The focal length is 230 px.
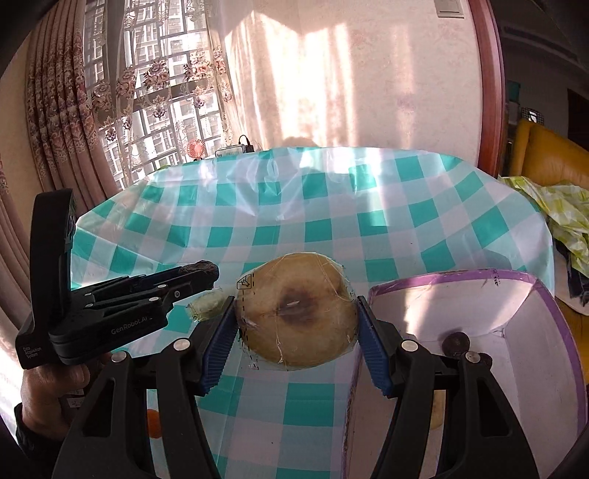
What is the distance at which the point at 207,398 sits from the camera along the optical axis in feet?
0.729

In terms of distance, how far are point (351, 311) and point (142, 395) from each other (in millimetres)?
100

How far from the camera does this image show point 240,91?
0.943 m

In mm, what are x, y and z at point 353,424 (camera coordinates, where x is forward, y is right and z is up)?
(182, 62, -194)

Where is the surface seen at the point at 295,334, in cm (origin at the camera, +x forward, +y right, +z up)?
(10.0, 0.0, -4.2)

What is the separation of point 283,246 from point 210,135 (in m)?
1.230

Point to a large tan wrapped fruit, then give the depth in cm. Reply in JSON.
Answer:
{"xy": [296, 310], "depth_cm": 10.6}

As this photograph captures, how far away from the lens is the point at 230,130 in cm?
120.7

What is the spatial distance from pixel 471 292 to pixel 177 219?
23.93 inches

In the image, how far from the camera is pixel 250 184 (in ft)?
1.704

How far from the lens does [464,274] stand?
192mm

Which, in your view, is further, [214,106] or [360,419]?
[214,106]

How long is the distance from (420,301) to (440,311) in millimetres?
40

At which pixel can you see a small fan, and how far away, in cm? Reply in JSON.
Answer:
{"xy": [196, 149], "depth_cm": 85.0}

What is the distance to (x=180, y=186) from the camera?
1.760 feet

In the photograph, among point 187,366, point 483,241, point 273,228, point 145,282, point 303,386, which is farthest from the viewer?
point 273,228

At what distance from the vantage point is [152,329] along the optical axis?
0.112m

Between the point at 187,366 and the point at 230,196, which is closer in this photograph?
the point at 187,366

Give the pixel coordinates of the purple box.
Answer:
(545,295)

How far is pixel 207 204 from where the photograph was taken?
0.532 m
